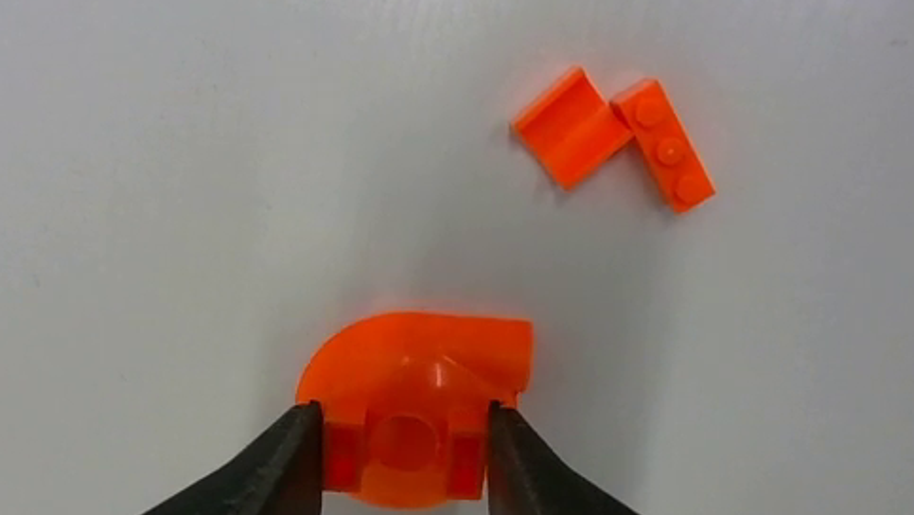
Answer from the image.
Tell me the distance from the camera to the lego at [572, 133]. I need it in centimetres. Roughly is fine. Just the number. 14
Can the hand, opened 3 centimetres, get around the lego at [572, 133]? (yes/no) Yes
